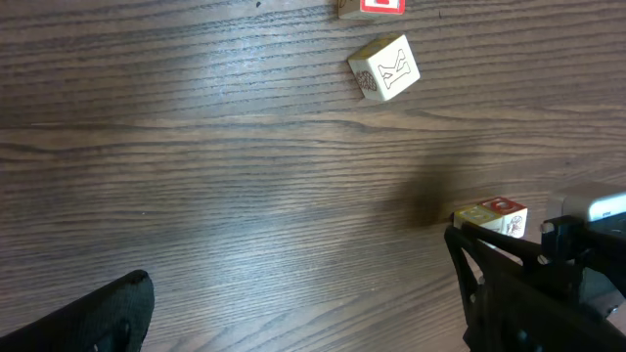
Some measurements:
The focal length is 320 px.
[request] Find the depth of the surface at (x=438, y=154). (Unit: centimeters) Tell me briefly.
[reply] The depth is 27.0 cm.
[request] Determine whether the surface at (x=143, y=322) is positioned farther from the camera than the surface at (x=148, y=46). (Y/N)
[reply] N
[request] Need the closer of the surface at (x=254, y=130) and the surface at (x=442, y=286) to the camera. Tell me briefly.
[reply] The surface at (x=254, y=130).
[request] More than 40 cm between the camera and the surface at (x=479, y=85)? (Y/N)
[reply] N
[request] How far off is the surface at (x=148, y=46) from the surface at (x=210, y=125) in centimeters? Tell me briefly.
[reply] Around 5.4 cm.
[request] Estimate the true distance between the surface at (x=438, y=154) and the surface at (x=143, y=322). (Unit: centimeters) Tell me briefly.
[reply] Just about 24.7 cm.
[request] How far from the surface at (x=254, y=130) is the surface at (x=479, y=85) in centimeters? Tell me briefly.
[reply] My estimate is 19.1 cm.
